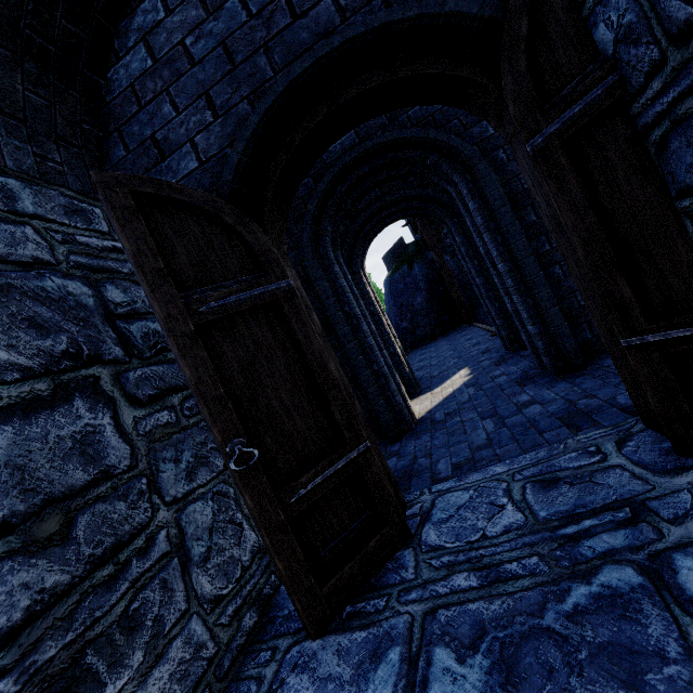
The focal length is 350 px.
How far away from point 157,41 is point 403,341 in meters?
14.0

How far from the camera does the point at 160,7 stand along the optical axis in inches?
89.6

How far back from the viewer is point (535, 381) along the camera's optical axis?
4.00 m

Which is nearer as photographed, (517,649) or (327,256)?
(517,649)

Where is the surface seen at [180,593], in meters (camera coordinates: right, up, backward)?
(-0.83, -1.23, -1.73)

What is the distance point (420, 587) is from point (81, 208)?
302 centimetres

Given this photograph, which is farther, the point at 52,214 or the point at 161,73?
the point at 161,73

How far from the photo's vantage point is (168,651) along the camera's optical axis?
5.14 ft

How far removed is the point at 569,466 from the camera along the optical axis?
7.21 ft

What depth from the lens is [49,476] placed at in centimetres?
145

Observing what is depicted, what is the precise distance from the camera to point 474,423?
11.9ft

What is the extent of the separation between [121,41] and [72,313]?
197cm

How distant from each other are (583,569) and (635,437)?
1.12 metres

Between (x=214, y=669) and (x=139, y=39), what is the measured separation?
380cm

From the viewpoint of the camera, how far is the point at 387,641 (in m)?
1.58

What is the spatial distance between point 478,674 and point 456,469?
1651mm

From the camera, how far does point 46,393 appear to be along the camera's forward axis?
5.16 feet

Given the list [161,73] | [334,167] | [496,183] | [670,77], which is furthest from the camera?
[334,167]

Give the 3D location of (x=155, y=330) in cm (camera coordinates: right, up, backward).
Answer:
(-129, 11, -235)

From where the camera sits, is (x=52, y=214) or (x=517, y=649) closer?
(x=517, y=649)

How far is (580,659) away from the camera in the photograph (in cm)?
116

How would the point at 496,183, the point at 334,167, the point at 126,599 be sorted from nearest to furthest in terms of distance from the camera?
1. the point at 126,599
2. the point at 496,183
3. the point at 334,167

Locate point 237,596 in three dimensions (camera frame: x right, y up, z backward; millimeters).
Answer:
(-634, -1455, -2020)
